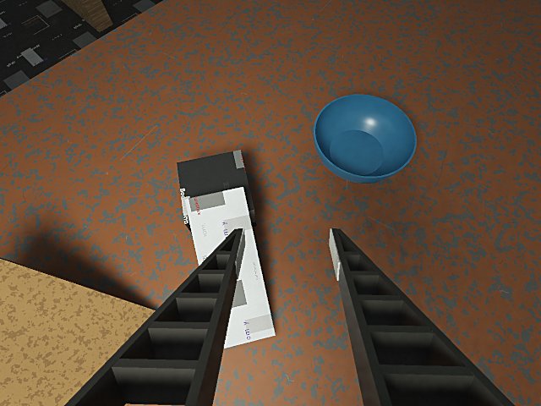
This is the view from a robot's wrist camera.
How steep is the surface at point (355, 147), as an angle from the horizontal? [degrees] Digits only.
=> 0
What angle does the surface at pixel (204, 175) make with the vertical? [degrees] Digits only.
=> 90
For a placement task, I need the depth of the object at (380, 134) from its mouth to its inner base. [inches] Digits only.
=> 1.3
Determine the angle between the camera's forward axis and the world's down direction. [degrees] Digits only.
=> 24
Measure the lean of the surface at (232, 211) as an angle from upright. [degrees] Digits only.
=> 66
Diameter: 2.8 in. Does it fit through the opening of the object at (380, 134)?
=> yes
